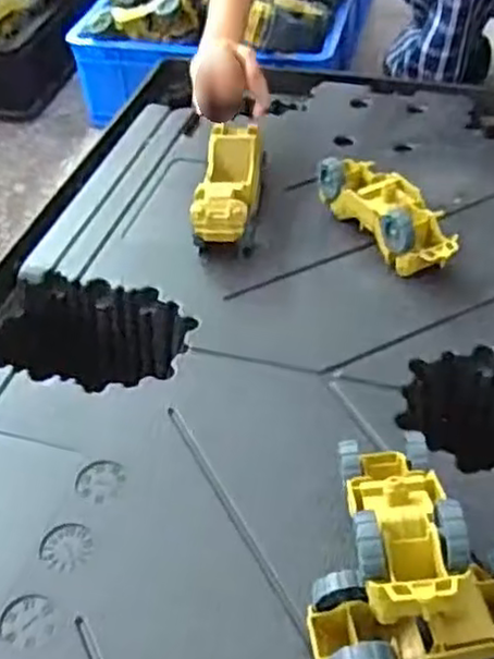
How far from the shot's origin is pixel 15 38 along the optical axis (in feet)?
4.04

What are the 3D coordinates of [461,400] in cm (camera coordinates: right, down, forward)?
(19.3, 6.4, 66.6)

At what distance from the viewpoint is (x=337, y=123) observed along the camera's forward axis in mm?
925

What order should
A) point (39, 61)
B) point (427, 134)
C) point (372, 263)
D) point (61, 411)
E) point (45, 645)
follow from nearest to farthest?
point (45, 645)
point (61, 411)
point (372, 263)
point (427, 134)
point (39, 61)

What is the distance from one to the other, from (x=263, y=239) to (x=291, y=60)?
1.207 feet

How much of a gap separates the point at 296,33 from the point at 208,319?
50.9 cm

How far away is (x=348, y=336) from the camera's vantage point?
67.0 cm

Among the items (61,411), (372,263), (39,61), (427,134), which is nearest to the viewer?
(61,411)

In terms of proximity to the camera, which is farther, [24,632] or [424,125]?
[424,125]

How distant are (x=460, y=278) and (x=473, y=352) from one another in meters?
0.09

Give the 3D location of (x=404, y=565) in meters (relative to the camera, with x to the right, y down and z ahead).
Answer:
(0.093, 0.139, 0.427)

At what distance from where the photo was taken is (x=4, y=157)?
3.807ft

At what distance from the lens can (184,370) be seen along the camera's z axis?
25.61 inches

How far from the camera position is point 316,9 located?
108.4 cm

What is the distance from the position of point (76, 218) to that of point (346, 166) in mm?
288

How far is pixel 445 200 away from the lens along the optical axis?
798mm

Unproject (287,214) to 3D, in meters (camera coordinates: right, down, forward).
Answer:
(0.043, -0.120, 0.805)

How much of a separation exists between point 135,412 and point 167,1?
2.268ft

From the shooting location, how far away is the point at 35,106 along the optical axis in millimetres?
1247

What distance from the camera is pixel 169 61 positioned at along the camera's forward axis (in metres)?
1.06

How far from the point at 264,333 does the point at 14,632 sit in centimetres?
32.8

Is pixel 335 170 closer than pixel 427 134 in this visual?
Yes

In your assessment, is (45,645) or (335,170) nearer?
(45,645)
